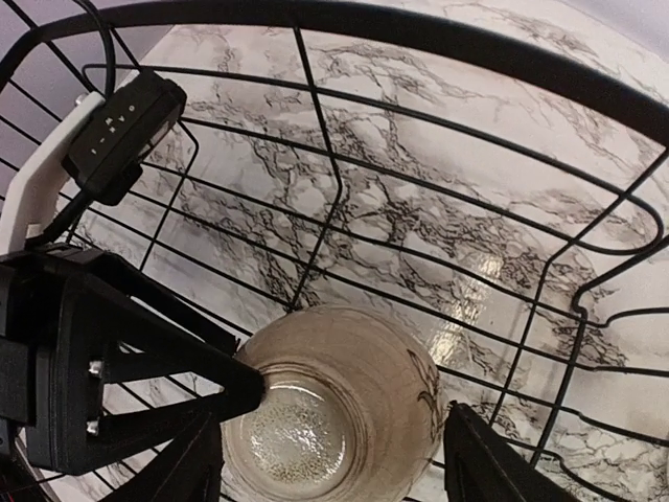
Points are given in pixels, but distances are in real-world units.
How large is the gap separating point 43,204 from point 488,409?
24.7cm

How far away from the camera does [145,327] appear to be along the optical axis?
0.10 m

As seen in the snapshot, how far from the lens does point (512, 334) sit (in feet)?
0.65

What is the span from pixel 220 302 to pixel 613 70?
39.7 centimetres

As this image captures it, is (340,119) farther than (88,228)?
No

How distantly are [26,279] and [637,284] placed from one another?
32.4 centimetres

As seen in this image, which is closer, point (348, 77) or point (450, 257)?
point (450, 257)

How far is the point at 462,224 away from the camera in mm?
224

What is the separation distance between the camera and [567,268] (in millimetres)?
201

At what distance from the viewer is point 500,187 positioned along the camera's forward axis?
0.741ft

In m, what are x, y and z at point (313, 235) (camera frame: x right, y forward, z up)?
(-0.008, 0.242, 0.008)

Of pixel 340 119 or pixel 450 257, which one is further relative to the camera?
pixel 340 119

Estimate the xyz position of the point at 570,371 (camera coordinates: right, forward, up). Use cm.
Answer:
(15.5, 18.3, -7.8)

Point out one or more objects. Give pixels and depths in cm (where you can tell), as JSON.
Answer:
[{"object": "round tan mug", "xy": [335, 418], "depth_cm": 11.9}, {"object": "dish rack", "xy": [315, 157]}]

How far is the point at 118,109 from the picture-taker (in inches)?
4.20

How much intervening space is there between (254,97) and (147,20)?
0.526 ft

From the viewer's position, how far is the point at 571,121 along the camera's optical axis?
0.747ft

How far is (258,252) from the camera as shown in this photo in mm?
246
